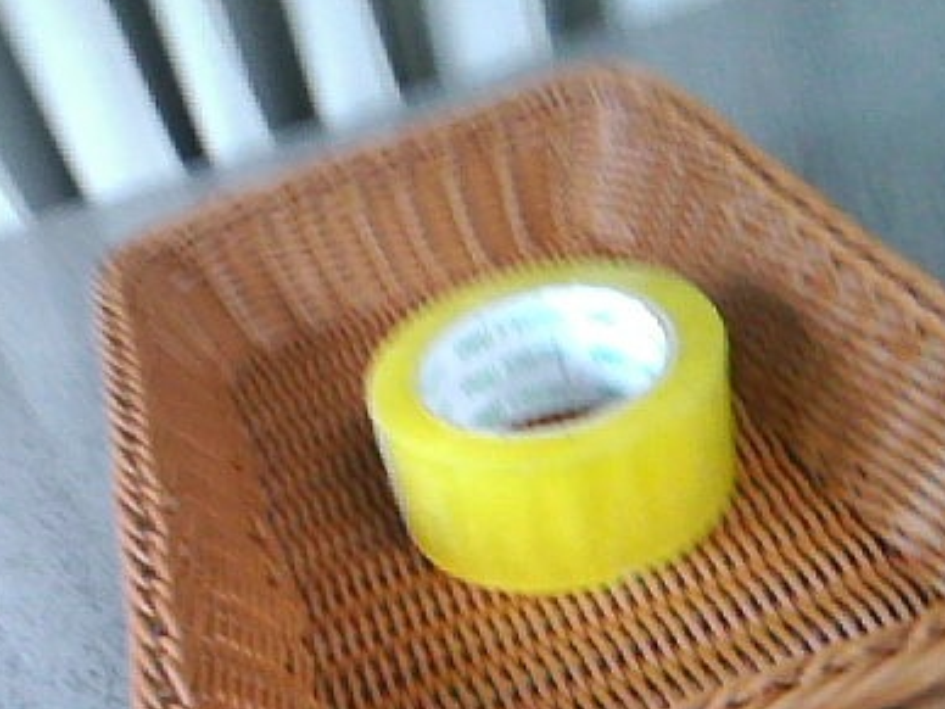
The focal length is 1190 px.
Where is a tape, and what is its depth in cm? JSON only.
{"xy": [563, 366], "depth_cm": 41.6}
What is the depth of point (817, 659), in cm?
24.8
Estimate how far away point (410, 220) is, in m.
0.51
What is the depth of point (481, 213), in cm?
51.3
